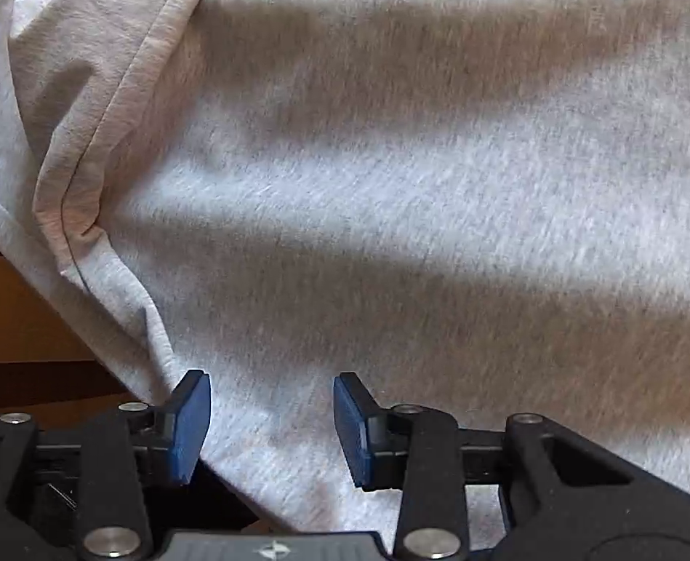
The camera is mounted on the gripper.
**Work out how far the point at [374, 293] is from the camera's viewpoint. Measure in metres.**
0.178 metres

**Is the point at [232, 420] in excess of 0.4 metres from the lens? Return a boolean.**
false

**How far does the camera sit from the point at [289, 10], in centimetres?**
19.2 centimetres

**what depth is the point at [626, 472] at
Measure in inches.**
3.0 inches

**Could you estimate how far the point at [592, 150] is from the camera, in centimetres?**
15.3 centimetres

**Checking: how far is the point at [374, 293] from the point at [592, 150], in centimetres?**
8.5 centimetres

